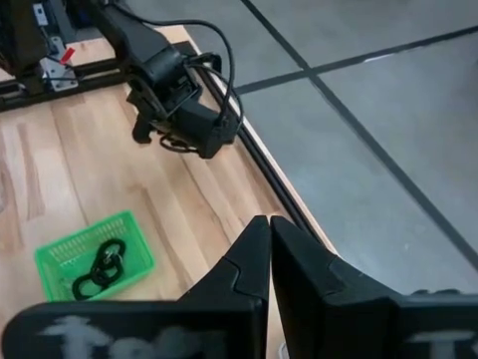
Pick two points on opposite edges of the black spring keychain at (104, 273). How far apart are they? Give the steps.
Real span ≈ 4.3 cm
Opposite edges: (93, 265), (114, 281)
Span in pixels = √((114 - 93)² + (281 - 265)²) = 26 px
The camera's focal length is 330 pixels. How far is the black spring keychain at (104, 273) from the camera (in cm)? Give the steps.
Distance = focal length · real span / span in pixels = 330 · 4.3 / 26 = 54.6 cm
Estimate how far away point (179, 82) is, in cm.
43.2
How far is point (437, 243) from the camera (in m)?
1.599
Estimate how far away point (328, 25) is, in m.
2.510
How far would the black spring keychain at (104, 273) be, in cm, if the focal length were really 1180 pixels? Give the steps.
Distance = focal length · real span / span in pixels = 1180 · 4.3 / 26 = 195.2 cm
